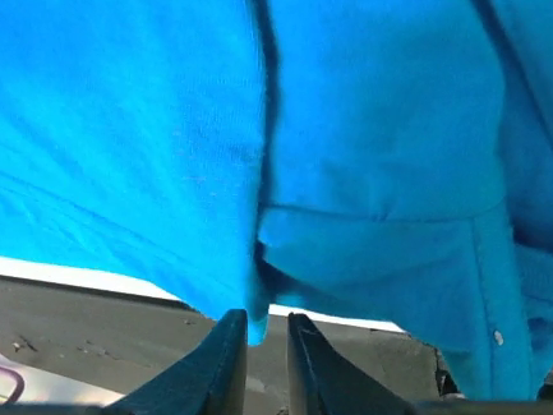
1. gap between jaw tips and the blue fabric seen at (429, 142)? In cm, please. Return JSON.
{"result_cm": 7.4}
